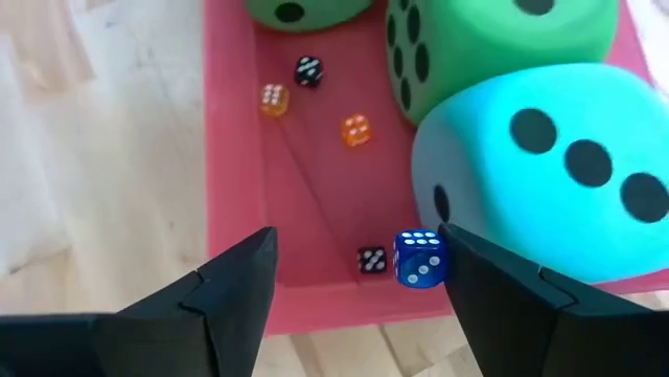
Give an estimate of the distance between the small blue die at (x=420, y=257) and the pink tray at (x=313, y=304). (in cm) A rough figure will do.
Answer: 10 centimeters
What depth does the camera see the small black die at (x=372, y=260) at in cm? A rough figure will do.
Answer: 18 centimeters
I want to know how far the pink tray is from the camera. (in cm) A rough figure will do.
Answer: 18 centimeters
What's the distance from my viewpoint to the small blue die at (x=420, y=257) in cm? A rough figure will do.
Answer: 10 centimeters
